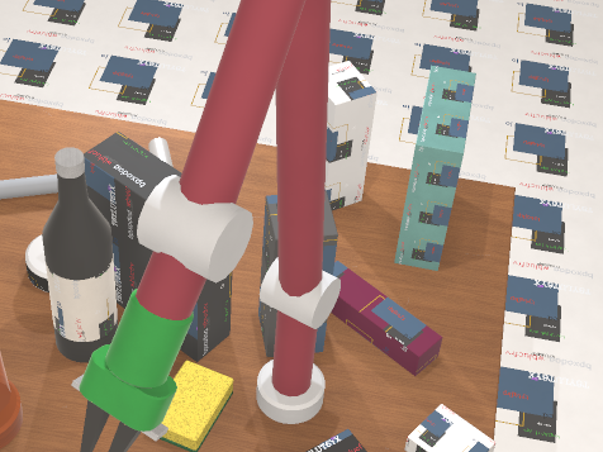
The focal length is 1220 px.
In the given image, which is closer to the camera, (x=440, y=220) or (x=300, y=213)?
(x=300, y=213)

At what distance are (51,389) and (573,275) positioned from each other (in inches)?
51.88

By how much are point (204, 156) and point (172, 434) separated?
55.5 cm

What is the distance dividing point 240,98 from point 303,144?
0.20 m

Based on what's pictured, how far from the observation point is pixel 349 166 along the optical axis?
5.329 feet

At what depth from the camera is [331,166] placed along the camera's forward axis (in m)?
1.61

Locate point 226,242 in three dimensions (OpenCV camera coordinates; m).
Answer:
(-0.056, 0.012, 0.909)

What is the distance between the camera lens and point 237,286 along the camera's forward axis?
156.6cm

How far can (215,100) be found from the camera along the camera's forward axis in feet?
2.99

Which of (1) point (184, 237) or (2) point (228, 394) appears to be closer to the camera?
(1) point (184, 237)

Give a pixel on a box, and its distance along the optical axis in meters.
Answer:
(384,322), 1.490 meters

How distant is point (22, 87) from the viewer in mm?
2734

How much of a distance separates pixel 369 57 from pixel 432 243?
1.38 m

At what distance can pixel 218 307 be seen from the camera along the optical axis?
1445 mm

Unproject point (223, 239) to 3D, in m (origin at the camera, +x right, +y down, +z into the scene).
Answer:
(-0.057, 0.010, 0.903)

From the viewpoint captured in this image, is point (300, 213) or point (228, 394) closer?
point (300, 213)

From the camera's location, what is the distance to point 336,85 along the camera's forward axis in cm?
155.4

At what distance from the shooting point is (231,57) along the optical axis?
0.91 metres

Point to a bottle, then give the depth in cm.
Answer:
(79, 265), 134.2 cm
